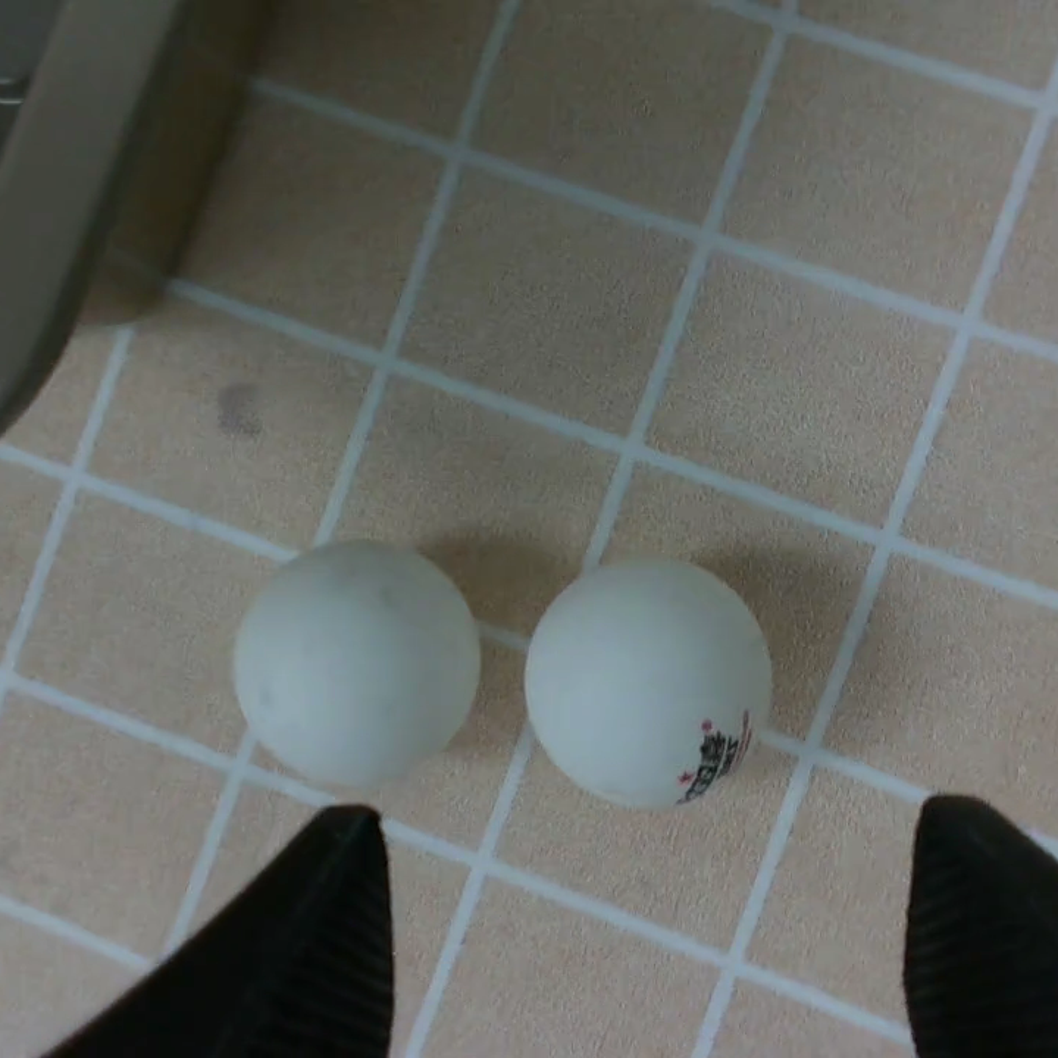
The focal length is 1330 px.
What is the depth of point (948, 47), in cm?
23.3
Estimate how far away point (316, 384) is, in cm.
24.3
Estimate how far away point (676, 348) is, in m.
0.236
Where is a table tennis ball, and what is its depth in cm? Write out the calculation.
Pixel: (645, 666)
Edge pixels: (559, 768), (734, 593)
Apparent size = sqrt((734 - 559)^2 + (768 - 593)^2) = 247 px
Actual size ≈ 3.8 cm
Distance = focal length * actual size / apparent size = 1330 * 3.8 / 247 = 20.5 cm
